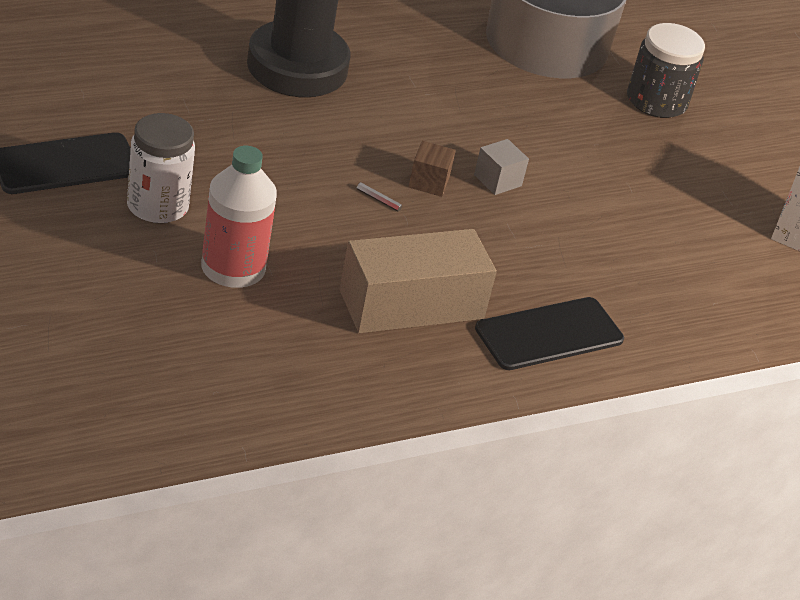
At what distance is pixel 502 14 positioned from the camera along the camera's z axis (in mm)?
2234

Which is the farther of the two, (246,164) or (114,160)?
(114,160)

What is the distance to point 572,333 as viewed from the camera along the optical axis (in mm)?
1877

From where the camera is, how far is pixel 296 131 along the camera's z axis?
2077 mm

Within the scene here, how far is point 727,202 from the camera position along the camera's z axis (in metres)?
2.110

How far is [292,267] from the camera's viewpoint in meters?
1.896

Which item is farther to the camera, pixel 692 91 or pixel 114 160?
pixel 692 91

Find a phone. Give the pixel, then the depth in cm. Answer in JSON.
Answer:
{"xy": [549, 333], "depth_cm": 187.1}

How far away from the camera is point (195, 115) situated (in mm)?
2069

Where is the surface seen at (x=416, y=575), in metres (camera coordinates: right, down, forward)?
(0.015, 0.253, 1.608)

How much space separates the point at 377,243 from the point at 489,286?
12.7cm

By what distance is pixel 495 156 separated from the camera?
80.09 inches

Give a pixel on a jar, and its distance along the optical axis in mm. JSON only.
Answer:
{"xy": [666, 70], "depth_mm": 2167}

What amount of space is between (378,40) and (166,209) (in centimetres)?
48.0

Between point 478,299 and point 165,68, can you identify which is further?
point 165,68

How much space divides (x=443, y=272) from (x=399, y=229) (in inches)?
6.56

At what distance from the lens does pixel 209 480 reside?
1.426 metres

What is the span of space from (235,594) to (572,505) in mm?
329

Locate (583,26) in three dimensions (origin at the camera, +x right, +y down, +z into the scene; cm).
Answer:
(23.0, -34.3, 219.9)
